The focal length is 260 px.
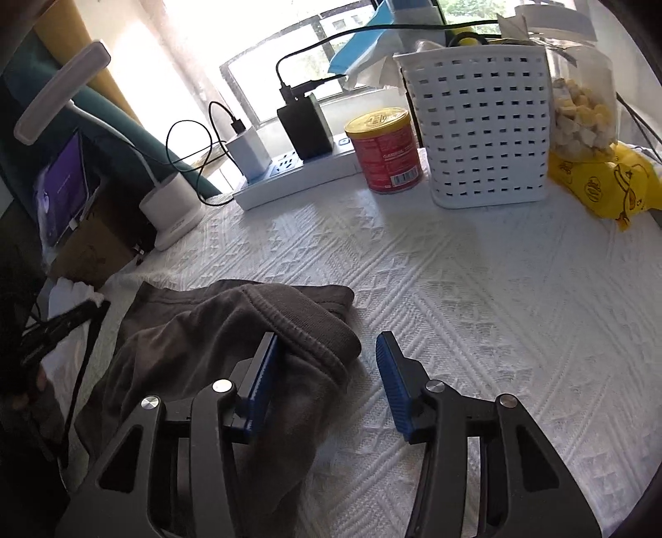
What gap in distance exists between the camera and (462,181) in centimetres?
14.9

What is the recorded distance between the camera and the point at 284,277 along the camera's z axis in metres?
0.195

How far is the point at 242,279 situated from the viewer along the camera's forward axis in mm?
214

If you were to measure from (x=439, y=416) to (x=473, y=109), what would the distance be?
0.152 m

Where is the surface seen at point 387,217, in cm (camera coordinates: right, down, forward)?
(4.6, -4.1, 19.3)

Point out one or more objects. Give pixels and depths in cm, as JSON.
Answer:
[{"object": "white basket", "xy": [484, 124], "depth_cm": 11.3}, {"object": "small brown-grey garment", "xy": [232, 331], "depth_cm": 14.0}, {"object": "red can", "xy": [387, 151], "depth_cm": 18.1}]

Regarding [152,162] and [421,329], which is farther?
[152,162]

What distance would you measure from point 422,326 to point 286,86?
254 millimetres

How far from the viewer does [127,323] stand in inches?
9.42

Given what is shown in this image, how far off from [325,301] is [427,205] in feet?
0.362

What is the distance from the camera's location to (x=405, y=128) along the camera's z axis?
0.170 metres

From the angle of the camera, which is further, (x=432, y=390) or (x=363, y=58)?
(x=363, y=58)

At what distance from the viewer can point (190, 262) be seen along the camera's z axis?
0.906 ft

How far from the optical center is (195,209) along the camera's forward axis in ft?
1.153

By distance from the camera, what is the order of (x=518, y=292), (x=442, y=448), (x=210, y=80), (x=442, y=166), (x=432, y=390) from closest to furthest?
(x=442, y=448)
(x=432, y=390)
(x=518, y=292)
(x=442, y=166)
(x=210, y=80)

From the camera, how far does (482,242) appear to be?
5.62 inches

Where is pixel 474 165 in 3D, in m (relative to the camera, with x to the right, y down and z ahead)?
(0.096, -0.069, 0.137)

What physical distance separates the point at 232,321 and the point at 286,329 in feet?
0.131
